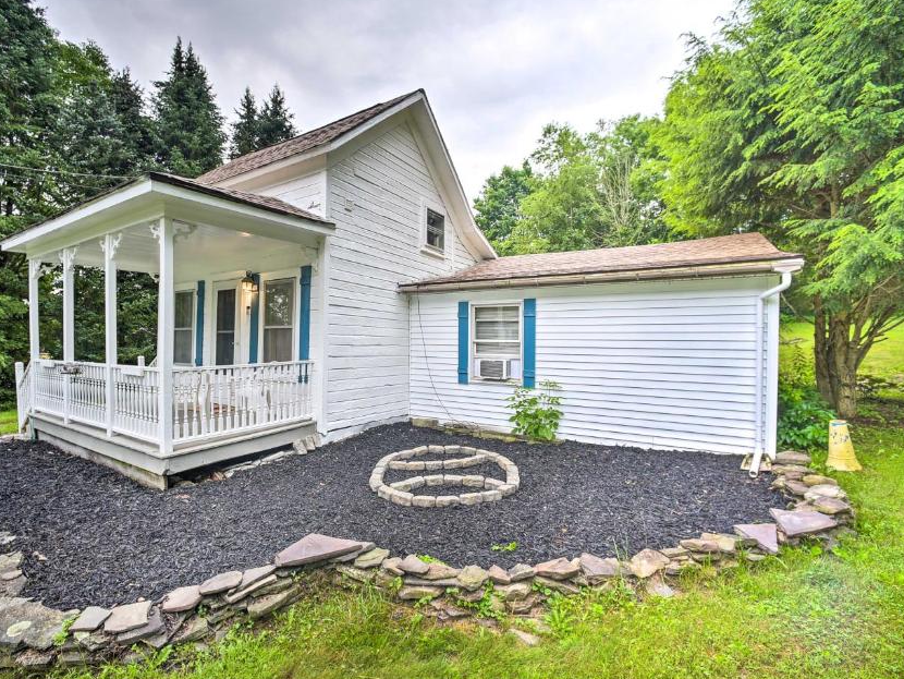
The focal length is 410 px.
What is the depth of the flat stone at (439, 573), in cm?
294.7
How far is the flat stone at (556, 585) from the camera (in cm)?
291.8
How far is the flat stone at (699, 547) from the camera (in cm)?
322.3
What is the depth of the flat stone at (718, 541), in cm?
327.5
